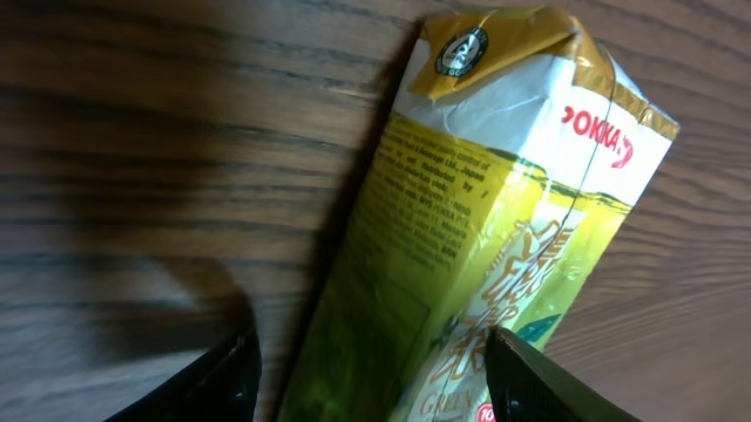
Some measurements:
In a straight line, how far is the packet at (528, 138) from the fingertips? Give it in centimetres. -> 6.2 centimeters
